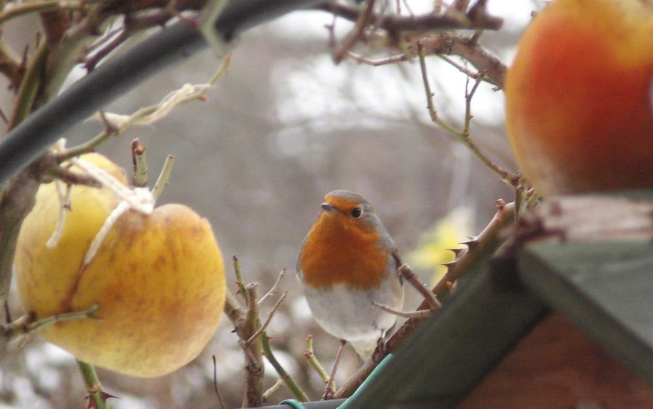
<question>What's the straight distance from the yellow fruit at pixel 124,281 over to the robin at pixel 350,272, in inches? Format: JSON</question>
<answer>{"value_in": 8.8}</answer>
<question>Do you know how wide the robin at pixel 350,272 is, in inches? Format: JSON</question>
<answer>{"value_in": 2.2}</answer>
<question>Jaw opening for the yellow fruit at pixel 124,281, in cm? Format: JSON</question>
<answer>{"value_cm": 8.0}</answer>
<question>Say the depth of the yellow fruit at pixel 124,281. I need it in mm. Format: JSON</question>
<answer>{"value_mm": 430}</answer>
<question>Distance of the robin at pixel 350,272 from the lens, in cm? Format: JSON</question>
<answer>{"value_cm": 63.4}</answer>
